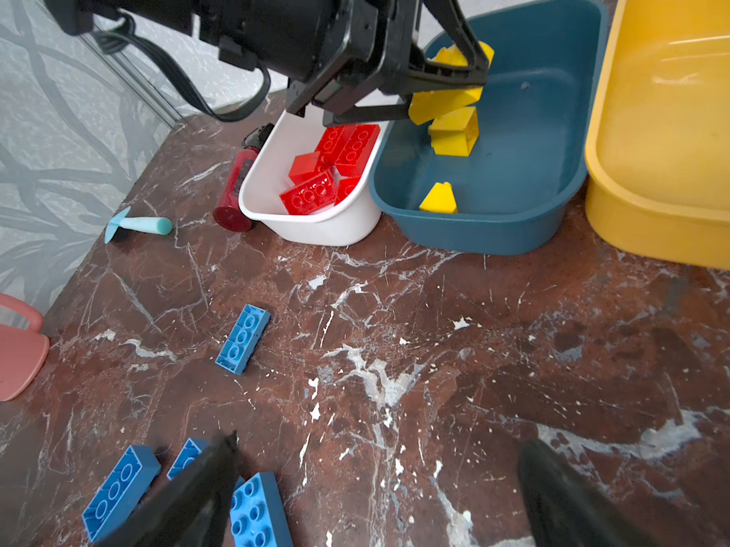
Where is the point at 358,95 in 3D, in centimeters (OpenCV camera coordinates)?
(-0.3, -9.0, 16.7)

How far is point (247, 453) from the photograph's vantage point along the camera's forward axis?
0.274 meters

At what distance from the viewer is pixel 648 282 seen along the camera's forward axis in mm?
208

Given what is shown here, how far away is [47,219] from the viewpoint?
0.606 meters

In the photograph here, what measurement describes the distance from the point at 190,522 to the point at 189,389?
1.014ft

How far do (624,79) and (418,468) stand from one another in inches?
14.38

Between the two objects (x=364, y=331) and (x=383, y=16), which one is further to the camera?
(x=364, y=331)

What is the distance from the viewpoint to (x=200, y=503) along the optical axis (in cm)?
7.5

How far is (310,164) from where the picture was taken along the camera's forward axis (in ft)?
1.236

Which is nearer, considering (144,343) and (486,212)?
(486,212)

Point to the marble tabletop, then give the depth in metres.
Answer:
[468, 354], 0.236 metres

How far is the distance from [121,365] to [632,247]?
1.789ft

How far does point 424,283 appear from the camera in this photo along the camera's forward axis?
0.918ft

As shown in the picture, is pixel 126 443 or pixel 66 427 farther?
pixel 66 427

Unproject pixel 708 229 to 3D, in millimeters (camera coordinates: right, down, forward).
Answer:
(184, -22, 160)

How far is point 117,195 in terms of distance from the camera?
0.702 m

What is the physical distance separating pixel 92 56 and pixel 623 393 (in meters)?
0.988

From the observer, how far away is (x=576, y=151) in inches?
9.93
